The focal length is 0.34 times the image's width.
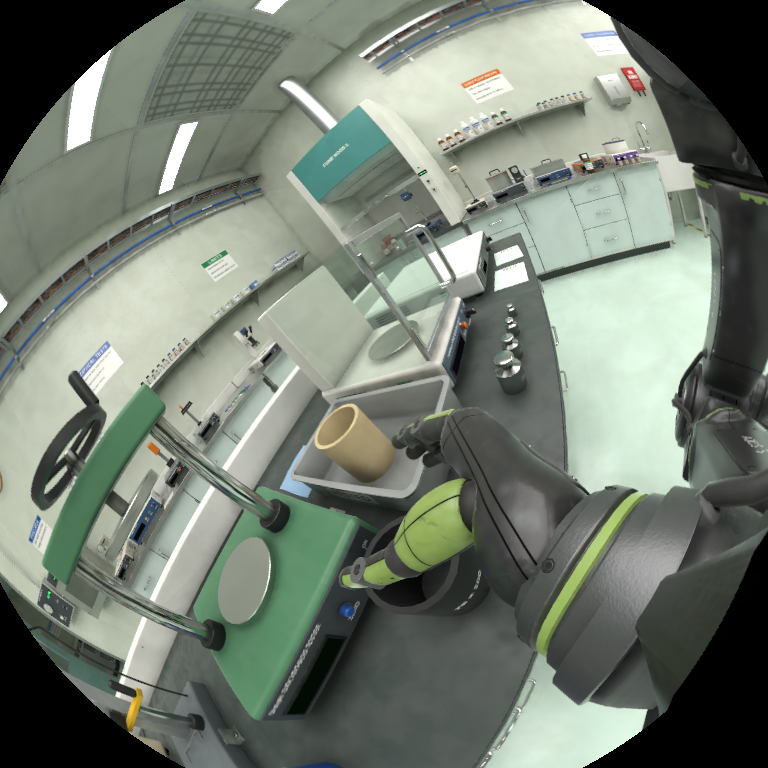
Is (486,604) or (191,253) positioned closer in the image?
(486,604)

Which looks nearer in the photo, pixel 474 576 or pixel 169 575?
pixel 474 576

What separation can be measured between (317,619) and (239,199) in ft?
14.045

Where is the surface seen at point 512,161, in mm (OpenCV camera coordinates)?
(1338, -2316, 1770)

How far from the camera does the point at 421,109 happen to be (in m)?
1.634

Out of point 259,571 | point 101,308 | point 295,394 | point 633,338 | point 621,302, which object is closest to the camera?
point 259,571

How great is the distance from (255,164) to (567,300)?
14.353 ft

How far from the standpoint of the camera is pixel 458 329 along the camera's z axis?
0.484 m

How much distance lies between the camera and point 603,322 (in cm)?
127.7

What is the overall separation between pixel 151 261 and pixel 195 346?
1.168m

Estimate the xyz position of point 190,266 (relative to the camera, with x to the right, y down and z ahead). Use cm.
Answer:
(-217.7, -132.2, 215.3)

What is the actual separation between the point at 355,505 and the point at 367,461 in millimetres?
82

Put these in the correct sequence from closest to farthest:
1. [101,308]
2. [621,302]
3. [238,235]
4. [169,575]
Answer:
1. [169,575]
2. [621,302]
3. [101,308]
4. [238,235]

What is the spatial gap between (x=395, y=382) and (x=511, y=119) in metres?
2.911

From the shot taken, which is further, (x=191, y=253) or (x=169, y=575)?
(x=191, y=253)

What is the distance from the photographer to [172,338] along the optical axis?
1979mm

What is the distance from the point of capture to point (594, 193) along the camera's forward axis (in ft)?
3.936

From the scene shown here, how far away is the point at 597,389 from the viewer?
104.7cm

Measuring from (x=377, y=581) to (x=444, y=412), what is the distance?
0.343 ft

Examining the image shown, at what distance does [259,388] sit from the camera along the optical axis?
76.37 inches

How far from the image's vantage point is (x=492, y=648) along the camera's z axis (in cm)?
13.4

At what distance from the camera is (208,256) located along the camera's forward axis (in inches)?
91.65

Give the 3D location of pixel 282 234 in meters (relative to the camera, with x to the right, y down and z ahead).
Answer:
(-1.491, -2.196, 3.193)
